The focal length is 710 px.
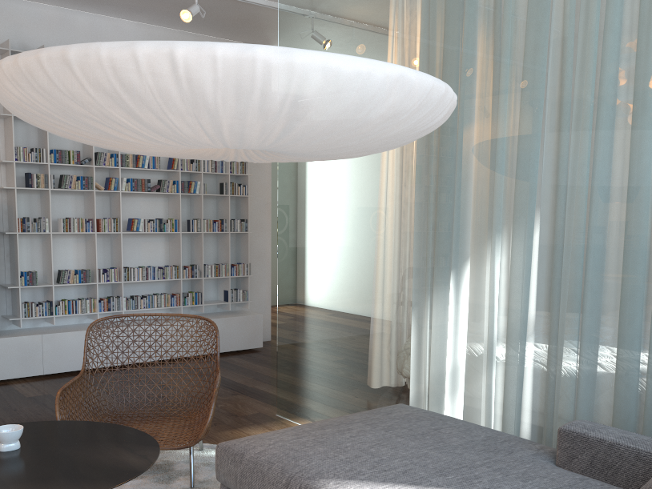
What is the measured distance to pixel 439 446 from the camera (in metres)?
2.45

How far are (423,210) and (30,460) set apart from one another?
1.97 m

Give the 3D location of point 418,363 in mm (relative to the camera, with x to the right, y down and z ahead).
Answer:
(447, 576, 3371)

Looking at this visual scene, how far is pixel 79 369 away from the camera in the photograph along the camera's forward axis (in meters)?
5.49

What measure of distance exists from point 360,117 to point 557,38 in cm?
123

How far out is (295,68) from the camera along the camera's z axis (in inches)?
68.1

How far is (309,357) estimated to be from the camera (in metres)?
4.08

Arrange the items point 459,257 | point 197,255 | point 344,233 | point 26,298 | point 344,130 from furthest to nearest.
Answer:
1. point 197,255
2. point 26,298
3. point 344,233
4. point 459,257
5. point 344,130

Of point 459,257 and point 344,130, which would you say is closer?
point 344,130

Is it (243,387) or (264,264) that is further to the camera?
(264,264)

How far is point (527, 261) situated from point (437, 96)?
1069 mm

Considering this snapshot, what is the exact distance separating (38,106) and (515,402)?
82.6 inches

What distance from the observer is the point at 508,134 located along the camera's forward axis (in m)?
2.95

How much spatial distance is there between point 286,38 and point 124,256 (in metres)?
2.68

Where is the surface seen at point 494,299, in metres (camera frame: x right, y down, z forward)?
(0.72, 0.24, 3.00)

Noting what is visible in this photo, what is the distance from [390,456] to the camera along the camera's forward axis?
2344mm

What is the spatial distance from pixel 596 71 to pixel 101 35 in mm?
4402

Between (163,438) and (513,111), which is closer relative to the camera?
(513,111)

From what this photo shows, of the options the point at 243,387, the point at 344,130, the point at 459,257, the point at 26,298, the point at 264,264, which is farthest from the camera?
the point at 264,264

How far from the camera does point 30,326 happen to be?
5609 millimetres

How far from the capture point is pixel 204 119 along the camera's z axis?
1875 mm

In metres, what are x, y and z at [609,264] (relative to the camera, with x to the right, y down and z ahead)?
(1.05, 0.07, 2.58)

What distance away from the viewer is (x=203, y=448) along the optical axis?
12.1 ft
